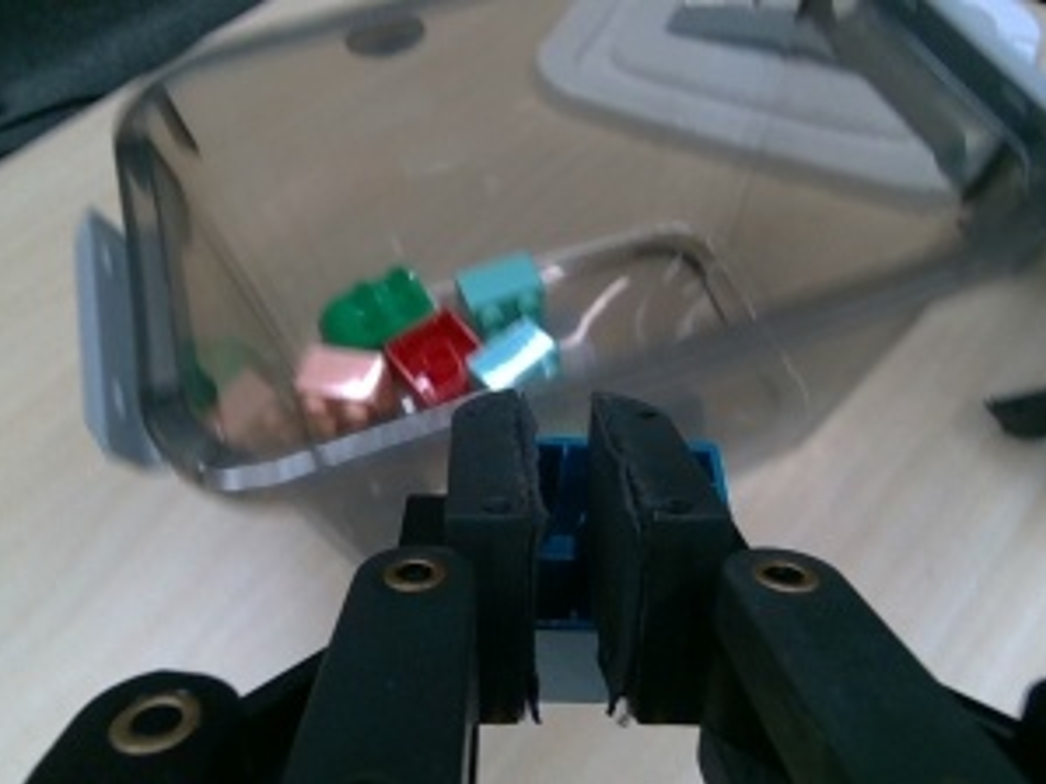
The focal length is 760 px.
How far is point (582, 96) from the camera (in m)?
0.295
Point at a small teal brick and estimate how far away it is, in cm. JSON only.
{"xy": [502, 288], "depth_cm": 30.3}
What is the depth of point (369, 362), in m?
0.291
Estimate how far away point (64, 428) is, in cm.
32.7
